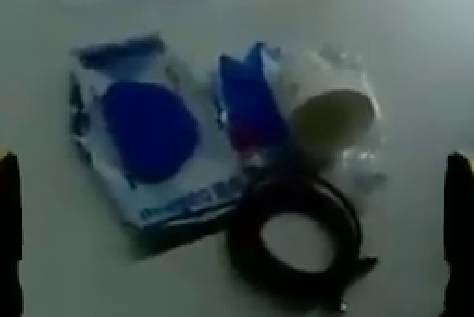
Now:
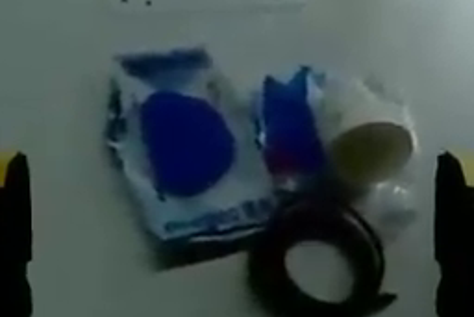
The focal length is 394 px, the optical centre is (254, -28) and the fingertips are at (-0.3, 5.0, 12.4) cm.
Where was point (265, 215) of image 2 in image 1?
[236, 193]
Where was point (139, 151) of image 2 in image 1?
[105, 142]
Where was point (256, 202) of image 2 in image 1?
[226, 182]
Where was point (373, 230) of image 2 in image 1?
[346, 199]
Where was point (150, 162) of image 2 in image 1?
[118, 152]
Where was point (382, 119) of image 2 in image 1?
[340, 87]
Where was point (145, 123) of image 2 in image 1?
[108, 114]
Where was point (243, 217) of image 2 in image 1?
[215, 197]
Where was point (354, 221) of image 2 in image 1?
[326, 191]
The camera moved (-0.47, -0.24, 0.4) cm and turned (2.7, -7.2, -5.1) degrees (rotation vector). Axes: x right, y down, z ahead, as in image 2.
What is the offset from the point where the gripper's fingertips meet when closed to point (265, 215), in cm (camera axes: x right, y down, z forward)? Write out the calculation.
In image 1: (236, 193)
Lens distortion: too large to triangulate
Depth ≈ 27.0 cm
Right of the camera ≈ 0.9 cm
Down from the camera ≈ 19.2 cm
From the fingertips = (right, down, depth) − fingertips = (0.9, 19.2, 27.0) − (-0.3, 5.0, 12.4) = (1.2, 14.2, 14.6) cm
Would the fingertips close on that exact spot? no
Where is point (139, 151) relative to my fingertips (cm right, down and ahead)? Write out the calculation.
In image 1: (105, 142)
Lens distortion: too large to triangulate
Depth ≈ 30.4 cm
Right of the camera ≈ -9.8 cm
Down from the camera ≈ 15.3 cm
From the fingertips = (right, down, depth) − fingertips = (-9.8, 15.3, 30.4) − (-0.3, 5.0, 12.4) = (-9.5, 10.3, 18.0) cm
Would the fingertips close on that exact spot? no
